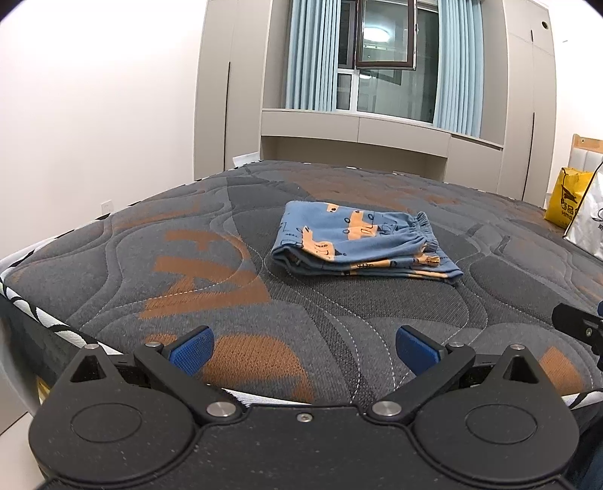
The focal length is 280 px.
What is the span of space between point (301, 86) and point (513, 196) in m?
2.001

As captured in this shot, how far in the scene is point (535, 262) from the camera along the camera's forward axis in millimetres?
422

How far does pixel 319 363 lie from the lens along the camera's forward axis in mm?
187

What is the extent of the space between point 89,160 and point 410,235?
5.098ft

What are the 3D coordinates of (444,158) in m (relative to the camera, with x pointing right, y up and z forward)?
(1.031, 0.756, 1.823)

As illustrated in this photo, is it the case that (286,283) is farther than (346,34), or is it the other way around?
(346,34)

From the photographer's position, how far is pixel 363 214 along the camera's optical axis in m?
0.397

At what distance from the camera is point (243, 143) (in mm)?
1951

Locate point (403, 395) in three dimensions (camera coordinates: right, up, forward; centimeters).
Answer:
(2.6, -3.6, 6.5)

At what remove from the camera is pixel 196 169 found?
2.075 meters

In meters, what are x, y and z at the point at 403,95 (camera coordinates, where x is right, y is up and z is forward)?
(0.937, 1.584, 2.270)

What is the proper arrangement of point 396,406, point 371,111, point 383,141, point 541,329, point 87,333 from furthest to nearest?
point 371,111, point 383,141, point 541,329, point 87,333, point 396,406

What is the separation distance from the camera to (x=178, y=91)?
1.626m

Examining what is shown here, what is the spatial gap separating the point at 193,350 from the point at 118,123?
170.9 centimetres

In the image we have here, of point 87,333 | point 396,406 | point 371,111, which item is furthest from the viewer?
point 371,111

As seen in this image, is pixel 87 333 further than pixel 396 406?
Yes

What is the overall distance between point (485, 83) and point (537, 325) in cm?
266.2

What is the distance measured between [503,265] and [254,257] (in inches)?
15.31

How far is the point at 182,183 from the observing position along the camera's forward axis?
1975 mm

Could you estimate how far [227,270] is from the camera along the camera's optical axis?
301mm

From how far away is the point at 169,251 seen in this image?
32.3 cm

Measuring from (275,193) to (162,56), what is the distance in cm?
160.5

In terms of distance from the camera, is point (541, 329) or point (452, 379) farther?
point (541, 329)
